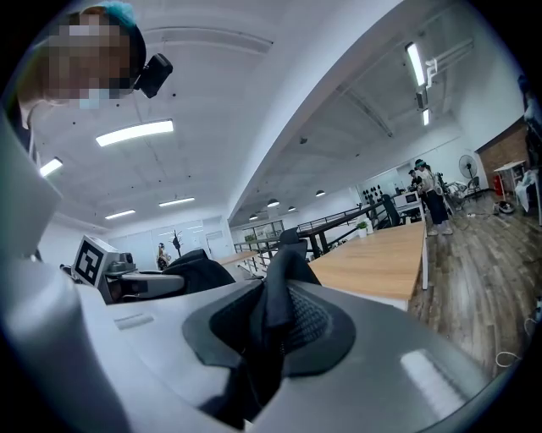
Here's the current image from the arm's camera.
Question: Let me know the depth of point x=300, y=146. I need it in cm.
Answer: 402.7

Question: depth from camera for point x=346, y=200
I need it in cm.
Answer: 640.1

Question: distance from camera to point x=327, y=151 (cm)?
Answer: 475.6

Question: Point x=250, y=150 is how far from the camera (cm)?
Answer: 230.5

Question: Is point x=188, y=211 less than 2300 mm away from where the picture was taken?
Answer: no

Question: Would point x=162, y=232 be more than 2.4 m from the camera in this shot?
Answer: yes

